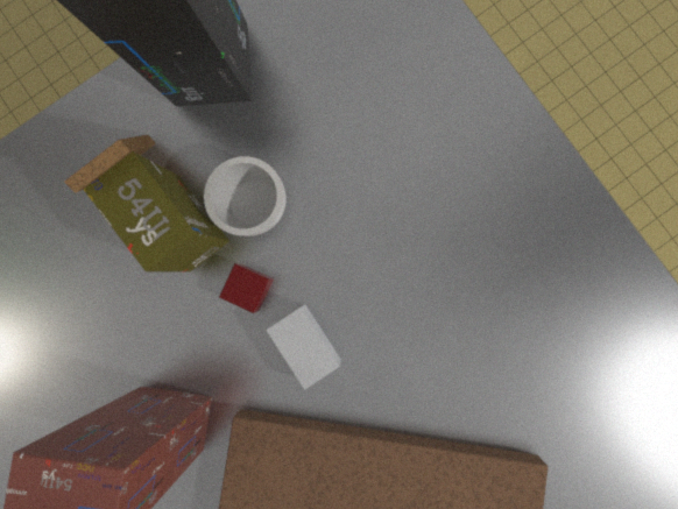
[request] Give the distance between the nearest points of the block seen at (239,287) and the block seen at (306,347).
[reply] ~1.6 centimetres
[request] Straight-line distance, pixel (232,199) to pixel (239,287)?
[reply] ~7.2 centimetres
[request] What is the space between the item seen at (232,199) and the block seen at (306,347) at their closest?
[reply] ~6.2 centimetres
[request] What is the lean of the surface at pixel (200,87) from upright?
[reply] ~0°
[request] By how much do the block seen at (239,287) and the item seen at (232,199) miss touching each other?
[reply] ~2.2 centimetres
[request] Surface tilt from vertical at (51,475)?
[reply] ~90°
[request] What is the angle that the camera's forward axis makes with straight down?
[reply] ~3°
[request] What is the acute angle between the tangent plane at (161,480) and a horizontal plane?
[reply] ~90°
